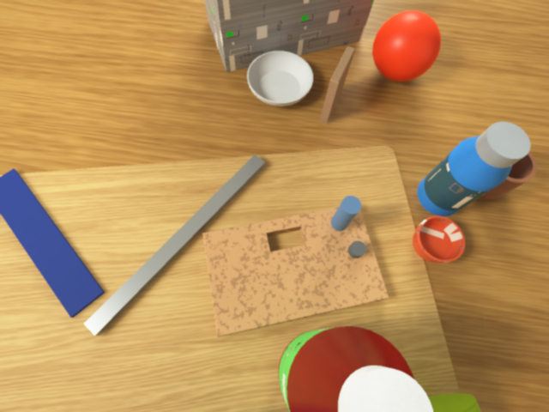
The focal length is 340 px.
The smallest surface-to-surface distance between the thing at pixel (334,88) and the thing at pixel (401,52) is 4 cm.
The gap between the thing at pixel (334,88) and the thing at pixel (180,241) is 8 cm.
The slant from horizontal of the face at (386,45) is 66 degrees.
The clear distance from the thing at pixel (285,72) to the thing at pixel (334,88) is 2 cm.
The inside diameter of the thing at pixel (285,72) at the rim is 7 cm.
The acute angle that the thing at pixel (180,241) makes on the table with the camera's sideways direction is 50 degrees.
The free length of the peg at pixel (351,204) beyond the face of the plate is 4 cm.
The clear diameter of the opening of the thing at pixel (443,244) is 4 cm.
